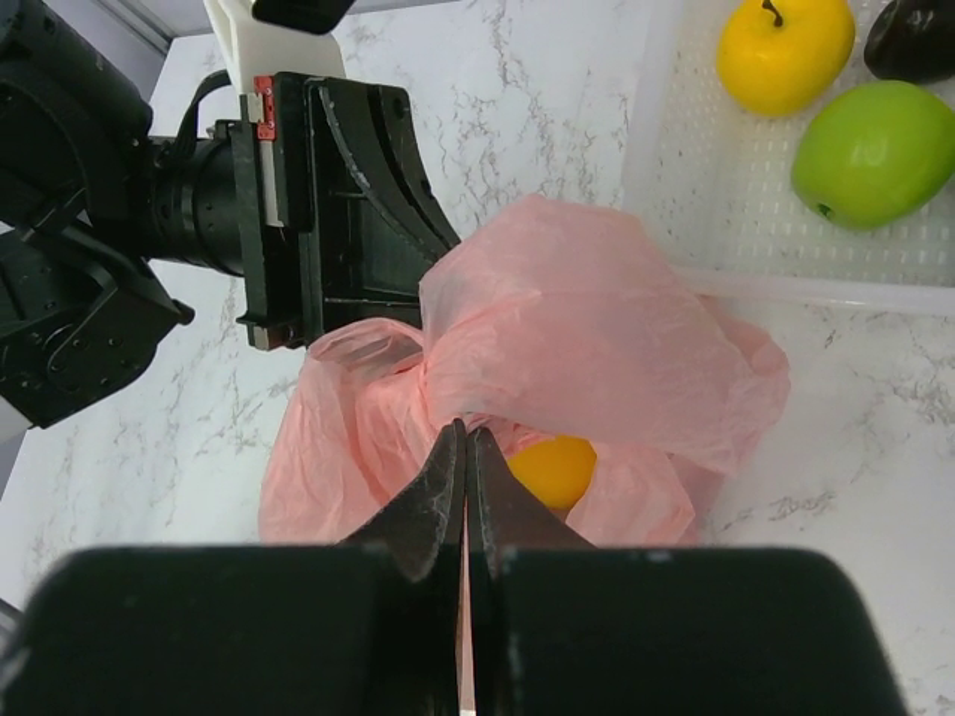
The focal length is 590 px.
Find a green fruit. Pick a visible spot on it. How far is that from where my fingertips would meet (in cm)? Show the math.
Where the fingertips would meet: at (467, 441), depth ≈ 14.9 cm
Green fruit: at (876, 155), depth ≈ 31.1 cm
Ahead = object depth − fingertip depth = 31.1 − 14.9 = 16.2 cm
Right of the fingertips ≈ 21.8 cm
Down from the fingertips ≈ -13.1 cm
Distance = √(ahead² + right² + down²) = √(16.2² + 21.8² + (-13.1)²) = 30.2 cm
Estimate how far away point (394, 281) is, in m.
0.221
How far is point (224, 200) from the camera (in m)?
0.224
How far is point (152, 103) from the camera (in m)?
0.739
